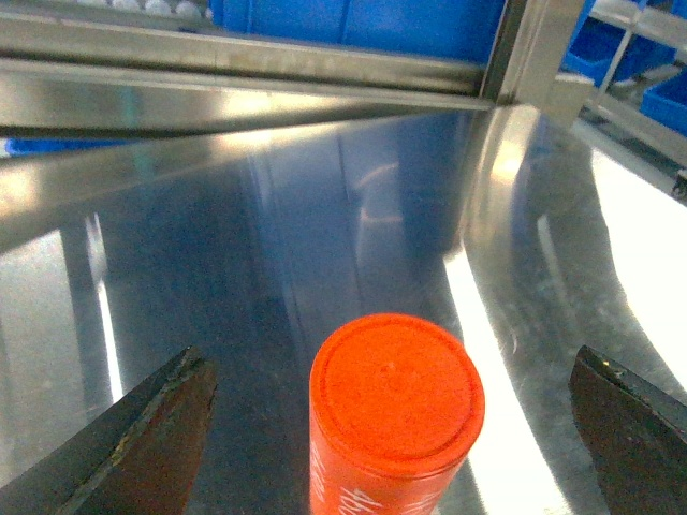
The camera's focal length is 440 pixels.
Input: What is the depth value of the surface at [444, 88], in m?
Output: 0.515 m
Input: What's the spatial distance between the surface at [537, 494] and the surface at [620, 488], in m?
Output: 0.117 m
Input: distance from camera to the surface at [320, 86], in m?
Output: 0.452 m
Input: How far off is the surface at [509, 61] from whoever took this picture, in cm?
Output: 46.4 cm
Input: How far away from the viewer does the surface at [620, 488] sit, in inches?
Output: 3.3 in
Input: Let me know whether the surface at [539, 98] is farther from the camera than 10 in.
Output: yes
